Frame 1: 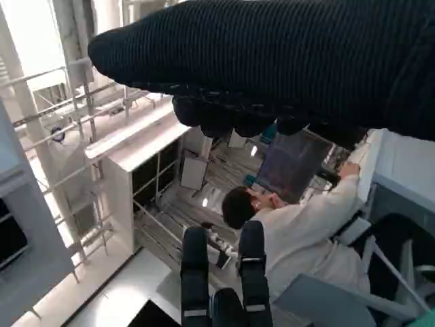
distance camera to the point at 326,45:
0.057 m
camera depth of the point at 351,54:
0.055 m
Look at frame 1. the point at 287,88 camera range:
0.063 m
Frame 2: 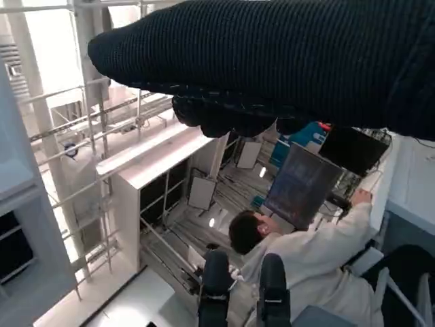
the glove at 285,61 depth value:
0.062 m
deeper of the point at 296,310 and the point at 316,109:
the point at 296,310
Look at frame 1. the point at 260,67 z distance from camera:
0.064 m
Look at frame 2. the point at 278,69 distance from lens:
0.063 m
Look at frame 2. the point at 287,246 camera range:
0.897 m
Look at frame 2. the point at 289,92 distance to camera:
0.065 m
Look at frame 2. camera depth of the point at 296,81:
0.063 m
